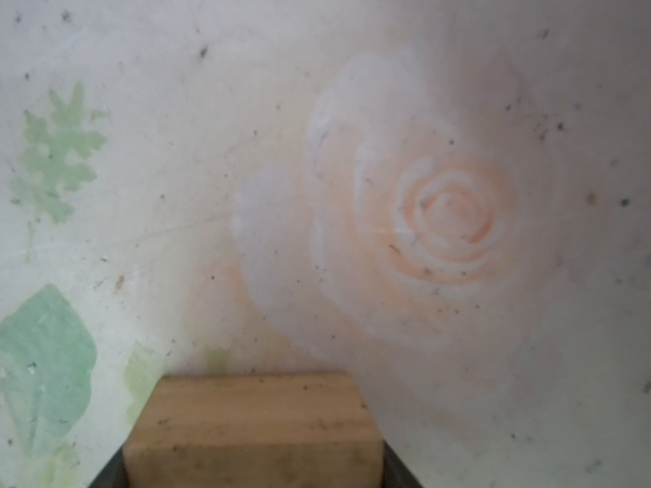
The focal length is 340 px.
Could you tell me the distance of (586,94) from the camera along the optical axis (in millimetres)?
109

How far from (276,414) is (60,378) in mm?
69

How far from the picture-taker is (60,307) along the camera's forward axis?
0.084 metres

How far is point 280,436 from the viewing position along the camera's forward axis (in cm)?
7.5

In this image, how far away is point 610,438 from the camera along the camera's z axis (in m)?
0.130

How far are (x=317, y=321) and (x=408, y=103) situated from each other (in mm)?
62

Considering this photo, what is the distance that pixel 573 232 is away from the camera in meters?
0.115

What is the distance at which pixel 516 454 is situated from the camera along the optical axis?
12.5 centimetres

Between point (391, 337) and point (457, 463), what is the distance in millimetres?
50

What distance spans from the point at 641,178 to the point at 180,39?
0.434 ft

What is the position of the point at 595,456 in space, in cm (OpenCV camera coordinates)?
(8.8, 6.8, 13.1)

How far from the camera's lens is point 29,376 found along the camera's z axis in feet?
0.278

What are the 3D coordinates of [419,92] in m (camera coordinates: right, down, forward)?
(0.023, -0.037, 0.099)

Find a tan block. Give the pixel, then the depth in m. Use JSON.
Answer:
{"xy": [253, 408], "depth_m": 0.084}

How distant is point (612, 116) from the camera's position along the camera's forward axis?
0.366 ft

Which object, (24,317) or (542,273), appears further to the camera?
(542,273)

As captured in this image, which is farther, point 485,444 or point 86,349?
point 485,444
